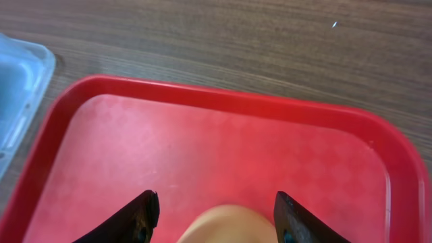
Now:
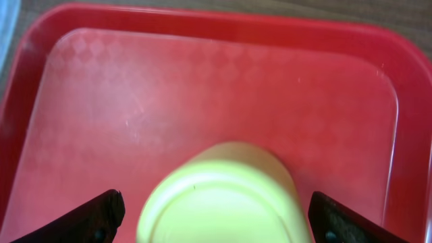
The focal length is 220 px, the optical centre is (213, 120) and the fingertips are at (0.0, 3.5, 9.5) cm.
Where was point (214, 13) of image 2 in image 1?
[222, 90]
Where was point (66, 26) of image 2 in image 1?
[92, 92]
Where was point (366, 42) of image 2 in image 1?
[354, 121]
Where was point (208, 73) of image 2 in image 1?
[215, 140]
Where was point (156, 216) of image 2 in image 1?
out of view
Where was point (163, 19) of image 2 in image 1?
[176, 91]
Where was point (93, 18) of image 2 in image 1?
[116, 87]
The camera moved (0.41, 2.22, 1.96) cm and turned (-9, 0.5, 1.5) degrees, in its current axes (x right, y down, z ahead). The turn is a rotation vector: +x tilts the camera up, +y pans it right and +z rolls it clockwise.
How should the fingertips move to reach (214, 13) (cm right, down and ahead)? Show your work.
Match in image 1: (222, 90)
Lens distortion: small
Without the rotation = (222, 90) rotated by (9, -0.5, -1.5) degrees = (219, 54)
Shift in y = 54 - 13 = 41 px
Pixels from centre = 54 - 120 = -66 px
Depth = (focal length * move down - pixels from centre * move ahead) / shift = (220 * 2.22 - (-66) * 1.96) / 41 = (488.4 - (-129.36)) / 41 = 617.76 / 41 = 15.1 cm
Right of the camera = (x - centre x) * depth / focal length = (214 - 213) * 15.1 / 220 = 0.1 cm
Down from the camera = (y - centre y) * depth / focal length = (13 - 120) * 15.1 / 220 = -7.3 cm
Offset = (right, down, depth) - fingertips = (0.1, -7.3, 15.1) - (0.0, 3.5, 9.5) = (0.1, -10.8, 5.6) cm
If I closed now, would that point be between the fingertips? no
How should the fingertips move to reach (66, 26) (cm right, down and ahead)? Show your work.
Match in image 1: (92, 92)
Lens distortion: small
Without the rotation = (92, 92) rotated by (9, -0.5, -1.5) degrees = (84, 59)
Shift in y = 59 - 26 = 33 px
Pixels from centre = 59 - 120 = -61 px
Depth = (focal length * move down - pixels from centre * move ahead) / shift = (220 * 2.22 - (-61) * 1.96) / 33 = (488.4 - (-119.56)) / 33 = 607.96 / 33 = 18.4 cm
Right of the camera ≈ -12.5 cm
Down from the camera ≈ -8.0 cm
Offset = (right, down, depth) - fingertips = (-12.5, -8.0, 18.4) - (0.0, 3.5, 9.5) = (-12.5, -11.5, 8.9) cm
If I closed now, would that point be between the fingertips? no
